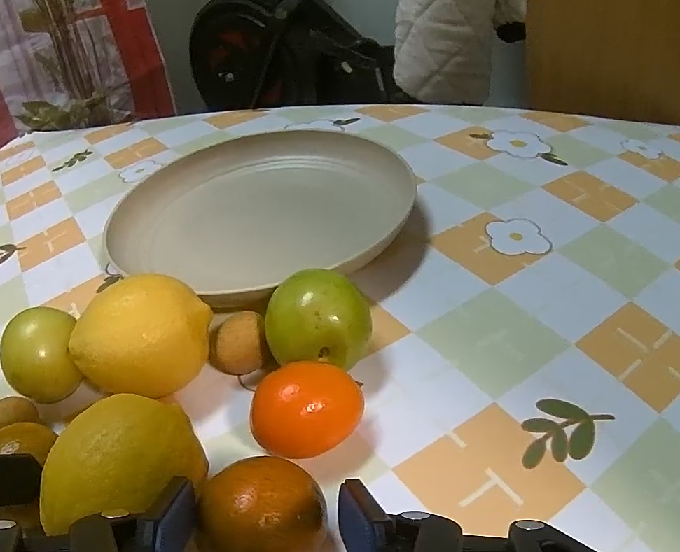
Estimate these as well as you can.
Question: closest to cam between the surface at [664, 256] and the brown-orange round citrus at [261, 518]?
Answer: The brown-orange round citrus at [261, 518]

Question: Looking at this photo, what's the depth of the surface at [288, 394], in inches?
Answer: Approximately 7.5 in

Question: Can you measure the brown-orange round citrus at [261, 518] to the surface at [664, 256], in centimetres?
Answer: Approximately 28.9 cm

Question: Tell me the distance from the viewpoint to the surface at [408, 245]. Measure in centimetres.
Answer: Approximately 31.2 cm

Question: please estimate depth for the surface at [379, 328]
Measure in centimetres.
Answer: Approximately 25.9 cm

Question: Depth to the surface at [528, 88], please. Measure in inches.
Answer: Approximately 25.1 in

